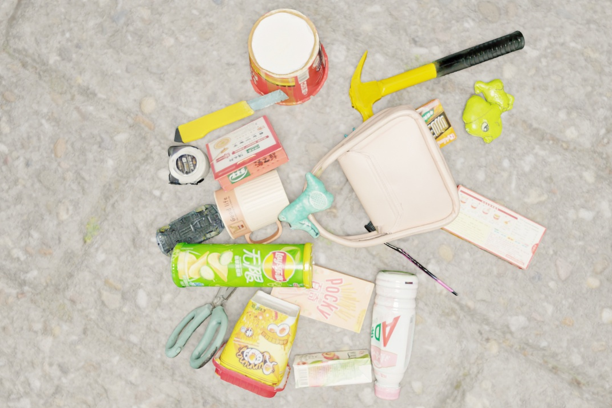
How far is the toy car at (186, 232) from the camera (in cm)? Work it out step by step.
Edges: (157, 244), (220, 215)
Physical size ~ 11.3 cm
Size in the image = sqrt((220 - 157)**2 + (244 - 215)**2) = 69 px
Focal length ~ 520 px
Depth = focal length * physical size / size in the image = 520 * 11.3 / 69 = 85.2 cm
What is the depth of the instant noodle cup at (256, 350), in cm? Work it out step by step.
Edges: (279, 298), (243, 388)
Physical size ~ 14.8 cm
Size in the image = sqrt((279 - 243)**2 + (388 - 298)**2) = 97 px
Depth = focal length * physical size / size in the image = 520 * 14.8 / 97 = 79.3 cm
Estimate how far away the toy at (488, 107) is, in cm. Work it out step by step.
Edges: (500, 79), (475, 136)
Physical size ~ 10.2 cm
Size in the image = sqrt((500 - 475)**2 + (136 - 79)**2) = 62 px
Depth = focal length * physical size / size in the image = 520 * 10.2 / 62 = 85.5 cm
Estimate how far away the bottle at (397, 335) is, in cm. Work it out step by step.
Edges: (397, 270), (386, 399)
Physical size ~ 20.5 cm
Size in the image = sqrt((397 - 386)**2 + (399 - 270)**2) = 129 px
Depth = focal length * physical size / size in the image = 520 * 20.5 / 129 = 82.6 cm
